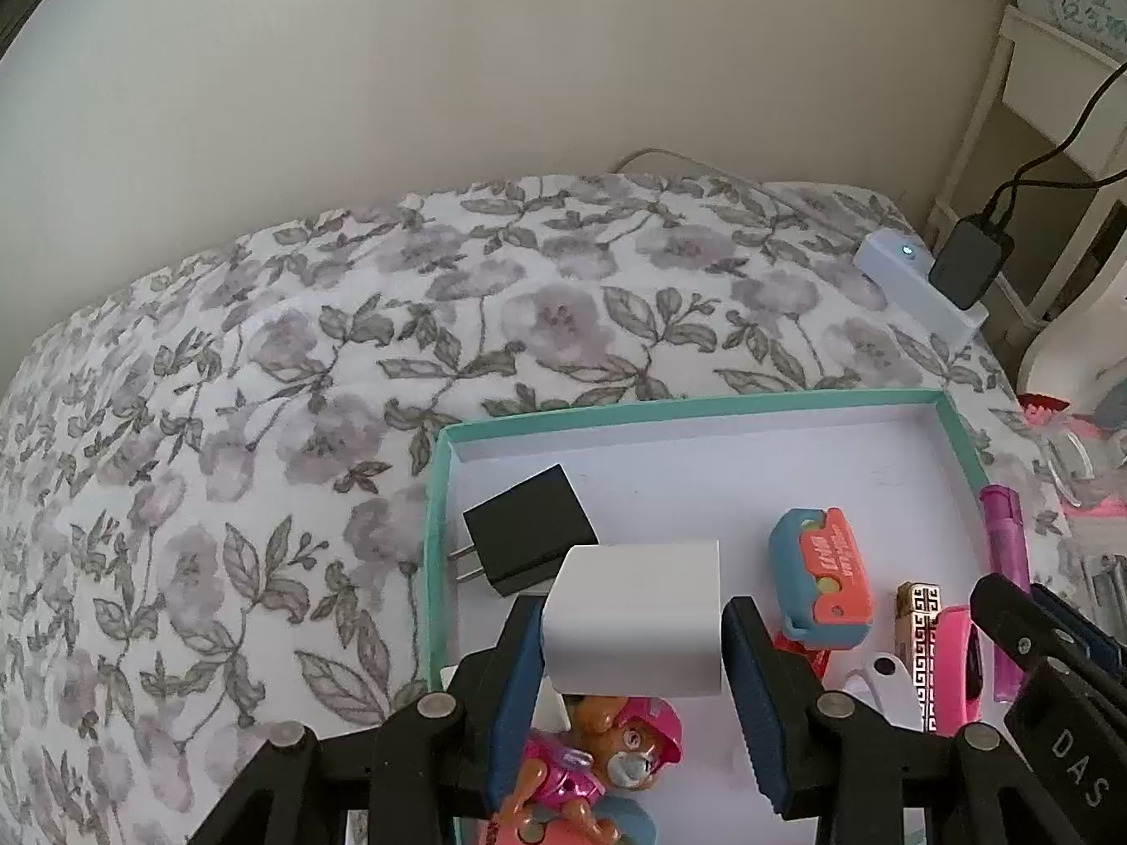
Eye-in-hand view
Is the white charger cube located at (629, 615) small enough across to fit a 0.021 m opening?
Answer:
no
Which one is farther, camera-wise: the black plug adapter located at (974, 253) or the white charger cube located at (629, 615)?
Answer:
the black plug adapter
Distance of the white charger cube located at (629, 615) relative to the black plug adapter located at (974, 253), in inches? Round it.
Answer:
14 in
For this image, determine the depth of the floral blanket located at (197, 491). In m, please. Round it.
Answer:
0.25 m
